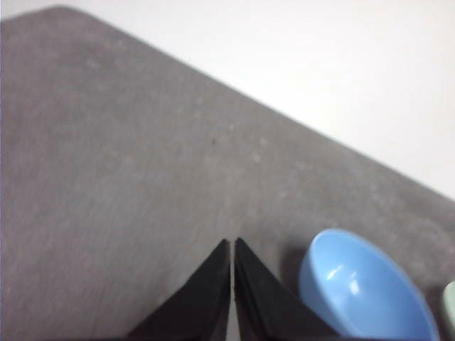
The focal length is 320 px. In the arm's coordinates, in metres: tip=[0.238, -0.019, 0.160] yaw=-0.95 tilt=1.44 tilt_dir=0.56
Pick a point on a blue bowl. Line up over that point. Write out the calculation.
Blue bowl: pixel (363, 291)
Going straight down, the gripper lands: below the image
Gap right in the image ≈ 0.209 m
Gap up in the image ≈ 0.147 m
Image right, in the arm's axes = (cos(yaw), sin(yaw)) = (cos(-0.95), sin(-0.95)) = (0.582, -0.813)
Image up, in the arm's axes = (-sin(yaw), cos(yaw)) = (0.813, 0.582)
Move = gap right × image right + gap up × image up = 0.209 × (0.582, -0.813) + 0.147 × (0.813, 0.582) = (0.241, -0.084) m
Goal = tip + move = (0.238, -0.019) + (0.241, -0.084) = (0.479, -0.103) m
Length of the move = √(0.241² + (-0.084)²) = 0.255 m
Lined up to begin with (within 0.02 m)? 0.255 ≥ 0.02, so no
